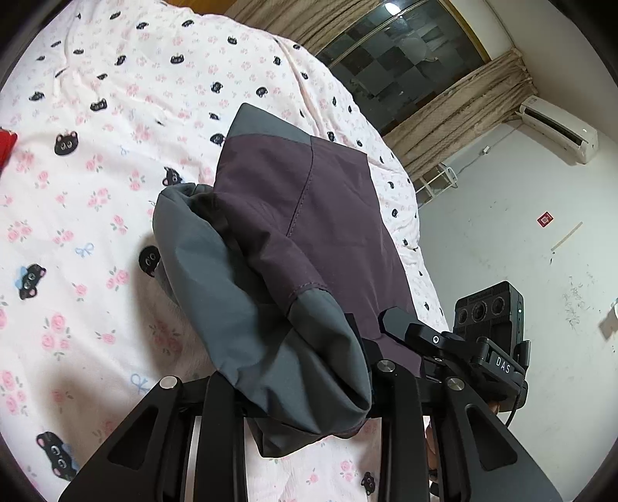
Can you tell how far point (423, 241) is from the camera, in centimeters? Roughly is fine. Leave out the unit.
183

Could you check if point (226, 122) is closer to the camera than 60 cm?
Yes

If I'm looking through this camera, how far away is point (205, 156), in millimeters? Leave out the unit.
290

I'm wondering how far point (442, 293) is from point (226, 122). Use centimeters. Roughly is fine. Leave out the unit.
164

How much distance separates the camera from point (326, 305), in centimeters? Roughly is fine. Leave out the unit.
8

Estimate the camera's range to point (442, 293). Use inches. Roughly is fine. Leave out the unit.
59

